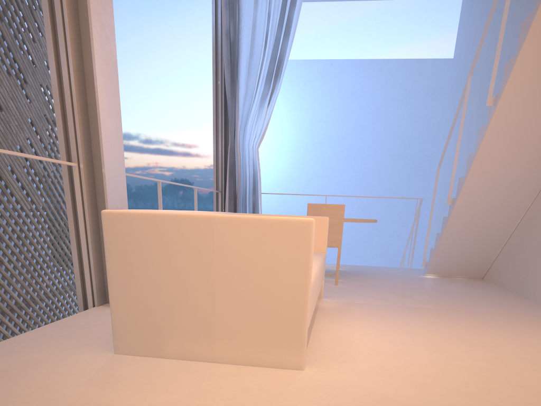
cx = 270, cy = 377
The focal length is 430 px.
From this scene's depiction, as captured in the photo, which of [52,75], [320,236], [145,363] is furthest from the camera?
[320,236]

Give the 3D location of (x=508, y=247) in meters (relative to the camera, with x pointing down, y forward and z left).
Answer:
(-0.74, 2.46, -1.35)

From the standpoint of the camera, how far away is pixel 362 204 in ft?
28.7

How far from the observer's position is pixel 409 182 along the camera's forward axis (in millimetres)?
8492

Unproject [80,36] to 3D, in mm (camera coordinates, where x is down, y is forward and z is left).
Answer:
(-1092, 1390, 609)

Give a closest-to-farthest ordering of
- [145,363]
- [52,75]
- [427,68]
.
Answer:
[145,363]
[52,75]
[427,68]

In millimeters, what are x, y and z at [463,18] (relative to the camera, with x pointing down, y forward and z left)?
(-3363, 4073, -1804)

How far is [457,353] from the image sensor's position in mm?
1246

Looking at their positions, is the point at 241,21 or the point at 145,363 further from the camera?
the point at 241,21

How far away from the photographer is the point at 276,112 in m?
8.43

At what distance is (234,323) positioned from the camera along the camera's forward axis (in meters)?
1.04

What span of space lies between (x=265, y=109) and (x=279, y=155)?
6.26 meters

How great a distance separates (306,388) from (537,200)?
1.93 m

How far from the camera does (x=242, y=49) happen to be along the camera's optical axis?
290cm

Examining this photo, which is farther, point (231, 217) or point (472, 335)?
point (472, 335)

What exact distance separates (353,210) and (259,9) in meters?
6.37

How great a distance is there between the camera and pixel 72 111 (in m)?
1.42

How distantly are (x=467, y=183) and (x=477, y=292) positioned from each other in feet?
1.80

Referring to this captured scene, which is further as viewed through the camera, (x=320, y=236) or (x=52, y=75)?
(x=320, y=236)

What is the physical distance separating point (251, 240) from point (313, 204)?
1.42 meters

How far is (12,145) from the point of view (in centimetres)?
341

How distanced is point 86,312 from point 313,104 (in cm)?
852

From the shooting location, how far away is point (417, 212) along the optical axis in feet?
10.8
